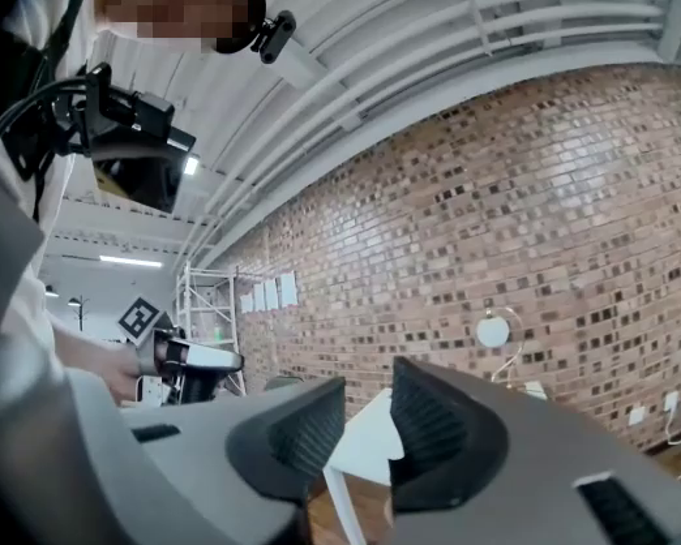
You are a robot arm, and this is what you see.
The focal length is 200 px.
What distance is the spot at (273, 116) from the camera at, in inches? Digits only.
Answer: 60.7
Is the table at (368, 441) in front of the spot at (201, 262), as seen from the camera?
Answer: Yep.
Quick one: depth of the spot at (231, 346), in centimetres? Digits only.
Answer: 249.7
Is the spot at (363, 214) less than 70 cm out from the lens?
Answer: Nope.
